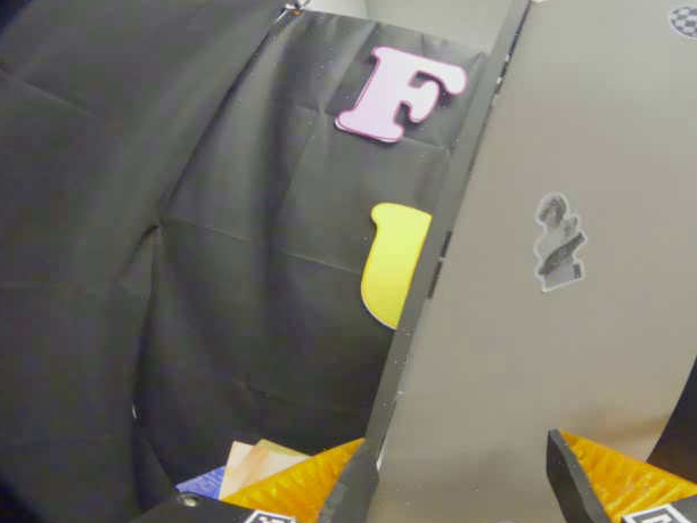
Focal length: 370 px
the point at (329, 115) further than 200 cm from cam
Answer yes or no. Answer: No
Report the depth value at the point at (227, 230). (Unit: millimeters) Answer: Roughly 915 mm
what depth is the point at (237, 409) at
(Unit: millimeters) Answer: Roughly 919 mm
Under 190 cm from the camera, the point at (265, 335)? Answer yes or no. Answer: Yes
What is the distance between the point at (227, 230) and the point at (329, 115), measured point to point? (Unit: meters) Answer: Roughly 0.432 m
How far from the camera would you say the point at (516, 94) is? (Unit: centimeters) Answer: Roughly 25.8 cm
